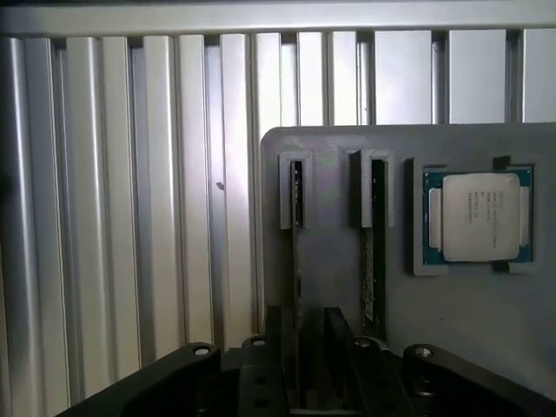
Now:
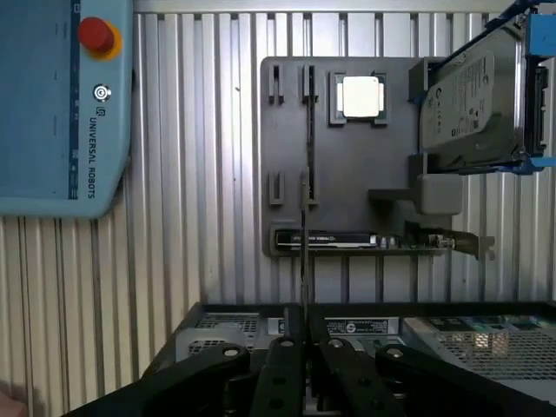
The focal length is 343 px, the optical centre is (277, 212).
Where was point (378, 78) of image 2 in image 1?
[518, 176]
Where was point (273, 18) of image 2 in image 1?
[290, 42]
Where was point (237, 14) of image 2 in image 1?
[216, 36]
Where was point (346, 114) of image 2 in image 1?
[448, 256]
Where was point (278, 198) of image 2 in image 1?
out of view
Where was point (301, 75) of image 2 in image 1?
[351, 165]
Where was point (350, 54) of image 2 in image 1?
[448, 116]
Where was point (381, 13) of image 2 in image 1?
[512, 31]
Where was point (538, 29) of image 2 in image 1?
out of view
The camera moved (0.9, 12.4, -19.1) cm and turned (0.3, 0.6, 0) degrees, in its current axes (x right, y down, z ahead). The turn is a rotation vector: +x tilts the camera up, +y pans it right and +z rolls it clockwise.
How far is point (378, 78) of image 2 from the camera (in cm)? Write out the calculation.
Same point in image 1: (518, 176)
Lens distortion: small
Corrected for the turn = (518, 176) rotated by (-0.3, -0.6, 0) degrees = (513, 178)
Shift in x = 513 - 378 = 135 px
Pixels from centre = 513 - 277 = 236 px
Depth = (focal length × move right - pixels from centre × move ahead) / shift = (343 × 0.9 - 236 × (-19.1)) / 135 = (308.7 - (-4507.6)) / 135 = 4816.3 / 135 = 35.7 cm
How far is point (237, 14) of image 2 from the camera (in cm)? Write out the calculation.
Same point in image 1: (216, 36)
Lens distortion: small
Corrected for the turn = (216, 36) rotated by (-0.3, -0.6, 0) degrees = (212, 38)
Shift in x = 212 - 237 = -25 px
Pixels from centre = 212 - 277 = -65 px
Depth = (focal length × move right - pixels from centre × move ahead) / shift = (343 × 0.9 - (-65) × (-19.1)) / (-25) = (308.7 - 1241.5) / (-25) = -932.8 / (-25) = 37.3 cm
